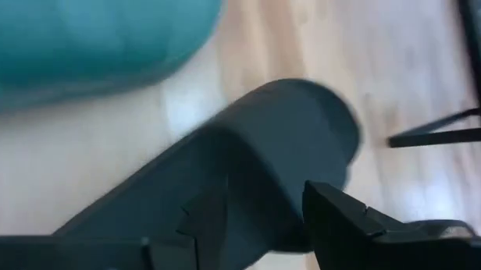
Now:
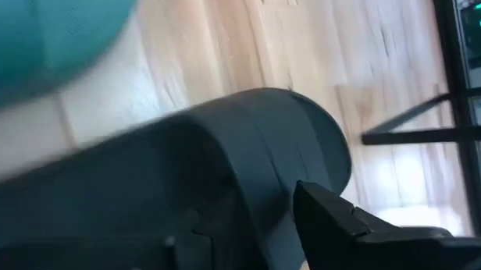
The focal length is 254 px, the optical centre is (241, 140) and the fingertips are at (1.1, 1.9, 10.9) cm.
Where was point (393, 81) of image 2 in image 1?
[419, 97]
